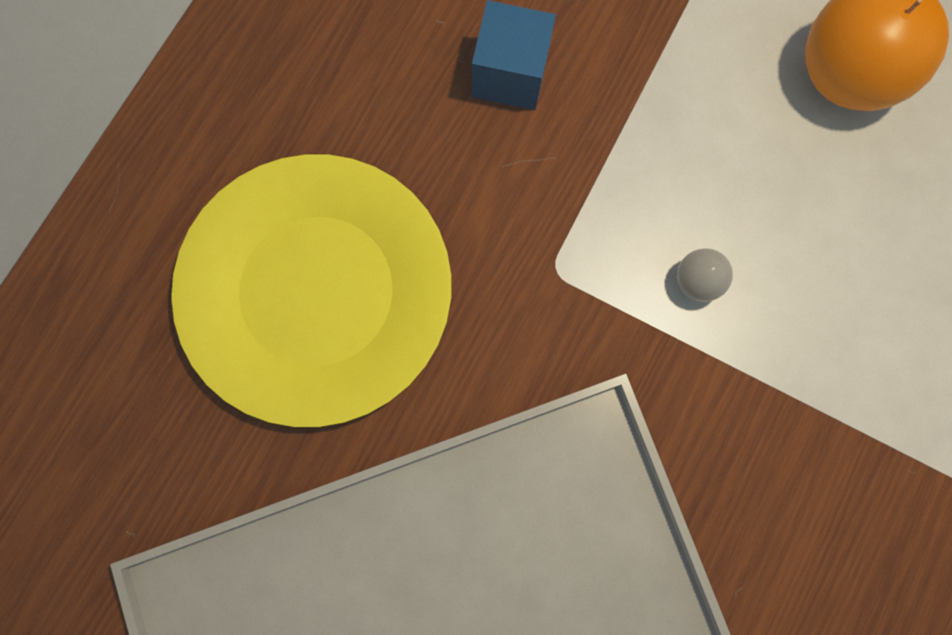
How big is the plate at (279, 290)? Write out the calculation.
True size ≈ 16.0 cm
Edges: (172, 290), (450, 290)
Apparent size = 450 − 172 = 278 px
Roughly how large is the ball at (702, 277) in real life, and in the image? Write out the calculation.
True size ≈ 3.0 cm
Edges: (686, 293), (724, 256)
Apparent size = √((724 − 686)² + (293 − 256)²) = 53 px
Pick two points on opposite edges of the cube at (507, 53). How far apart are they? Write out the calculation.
True size ≈ 4.1 cm
Edges: (476, 47), (545, 62)
Apparent size = √((545 − 476)² + (62 − 47)²) = 71 px
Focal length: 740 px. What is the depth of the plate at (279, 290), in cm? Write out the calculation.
Distance from the camera = focal length × true size / apparent size = 740 × 16.0 / 278 = 42.6 cm
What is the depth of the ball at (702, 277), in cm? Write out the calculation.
Distance from the camera = focal length × true size / apparent size = 740 × 3.0 / 53 = 41.9 cm
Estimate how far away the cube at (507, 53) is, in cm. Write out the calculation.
Distance from the camera = focal length × true size / apparent size = 740 × 4.1 / 71 = 42.7 cm
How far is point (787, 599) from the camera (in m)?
0.413
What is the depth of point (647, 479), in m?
0.420
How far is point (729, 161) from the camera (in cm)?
45.7
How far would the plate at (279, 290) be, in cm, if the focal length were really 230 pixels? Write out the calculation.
Distance from the camera = focal length × true size / apparent size = 230 × 16.0 / 278 = 13.2 cm
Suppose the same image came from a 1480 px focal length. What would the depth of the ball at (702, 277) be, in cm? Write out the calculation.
Distance from the camera = focal length × true size / apparent size = 1480 × 3.0 / 53 = 83.8 cm
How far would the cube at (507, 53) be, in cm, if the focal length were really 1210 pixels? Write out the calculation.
Distance from the camera = focal length × true size / apparent size = 1210 × 4.1 / 71 = 69.9 cm
